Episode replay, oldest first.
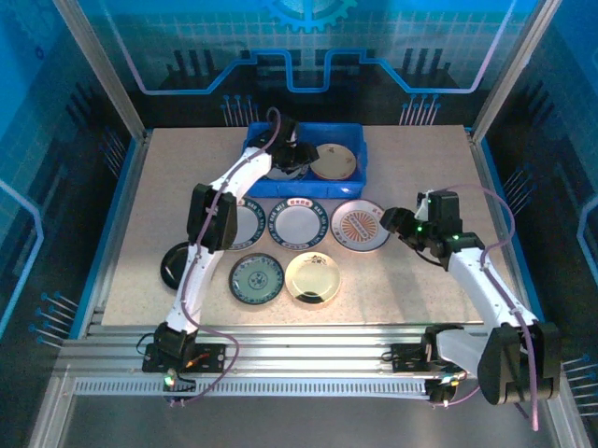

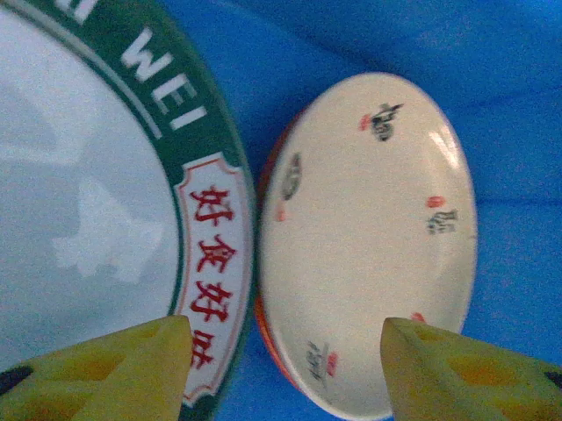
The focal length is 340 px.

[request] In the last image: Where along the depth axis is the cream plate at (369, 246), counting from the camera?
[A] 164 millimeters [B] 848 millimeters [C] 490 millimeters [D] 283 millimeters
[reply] A
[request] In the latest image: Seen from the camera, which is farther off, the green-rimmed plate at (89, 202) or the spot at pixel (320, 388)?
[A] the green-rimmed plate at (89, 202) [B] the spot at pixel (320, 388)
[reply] B
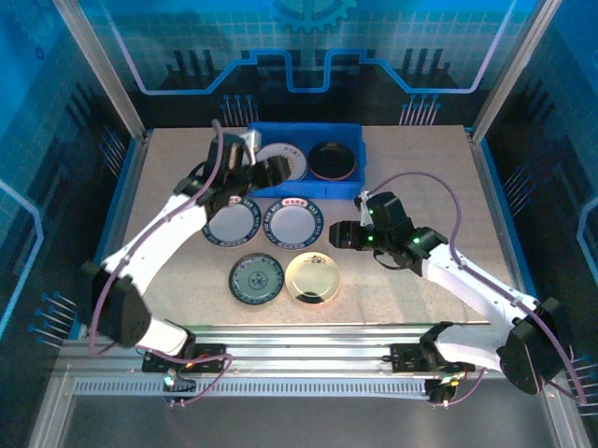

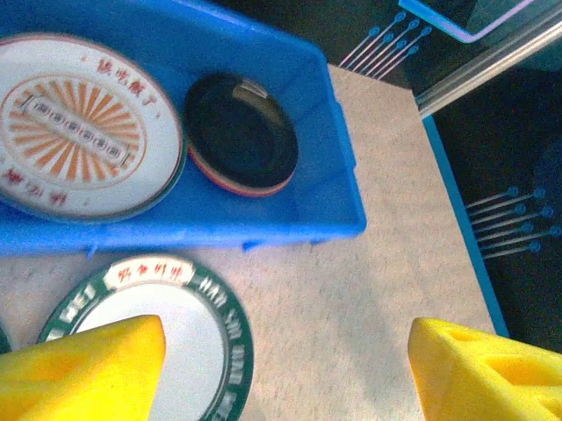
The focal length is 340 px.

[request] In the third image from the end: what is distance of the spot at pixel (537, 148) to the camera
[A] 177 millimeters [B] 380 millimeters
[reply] A
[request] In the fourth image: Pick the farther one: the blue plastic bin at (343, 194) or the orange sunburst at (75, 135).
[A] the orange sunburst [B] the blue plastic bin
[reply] B
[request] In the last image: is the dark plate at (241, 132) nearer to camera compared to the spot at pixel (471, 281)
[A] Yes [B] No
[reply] A
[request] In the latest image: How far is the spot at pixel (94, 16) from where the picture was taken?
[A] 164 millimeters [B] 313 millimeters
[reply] B
